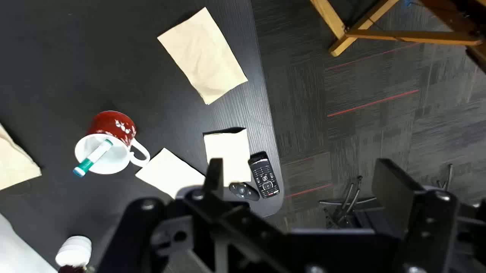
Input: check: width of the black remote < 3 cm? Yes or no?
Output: no
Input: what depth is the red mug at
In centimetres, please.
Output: 55 cm
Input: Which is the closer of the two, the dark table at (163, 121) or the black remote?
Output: the dark table
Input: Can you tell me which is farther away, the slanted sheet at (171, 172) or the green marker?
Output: the slanted sheet
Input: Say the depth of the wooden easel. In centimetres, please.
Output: 117 cm
